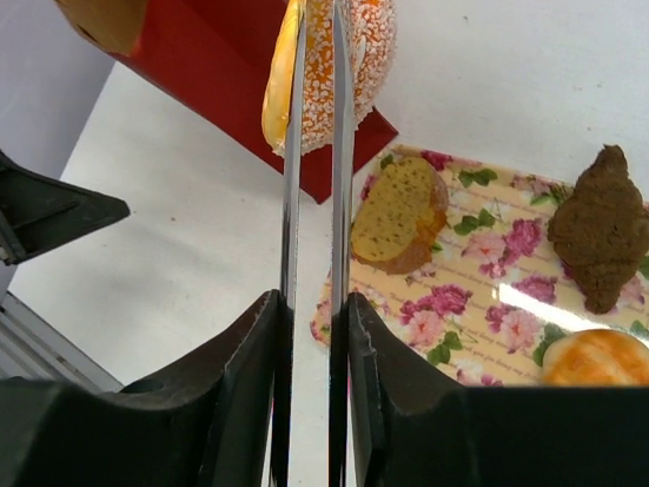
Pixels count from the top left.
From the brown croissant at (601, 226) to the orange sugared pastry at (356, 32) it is 275 mm.
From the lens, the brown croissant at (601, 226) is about 332 mm away.
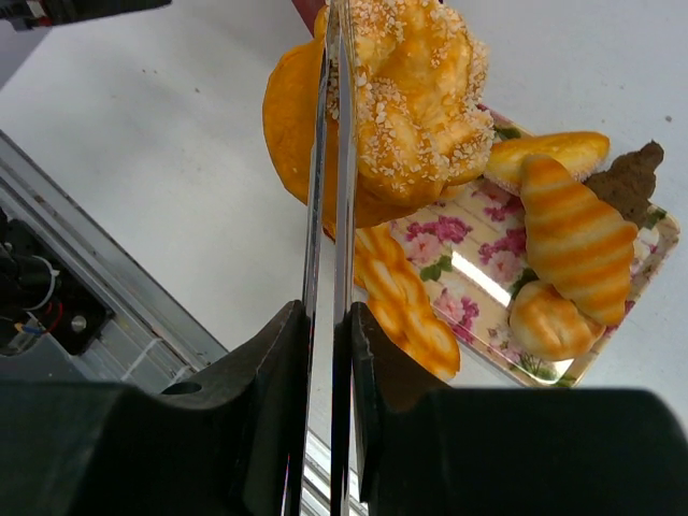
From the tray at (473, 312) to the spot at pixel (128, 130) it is 479 mm.
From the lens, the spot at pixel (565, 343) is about 365 mm away.
